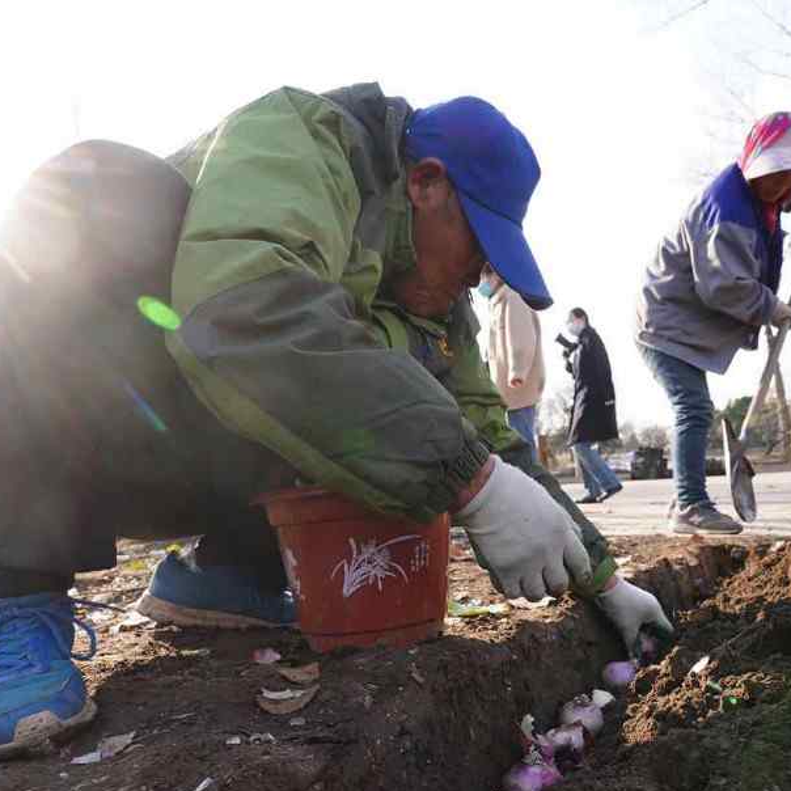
How long is the blue baseball cap at its longest point? Use cm.
Answer:
27.6
I'm about to grab the orange plastic flower pot. How wide is it? Use cm.
Answer:
17.8
I'd like to know which is nearer the camera: the jacket sleeve @ x=304, y=314 or the blue baseball cap.
Answer:
jacket sleeve
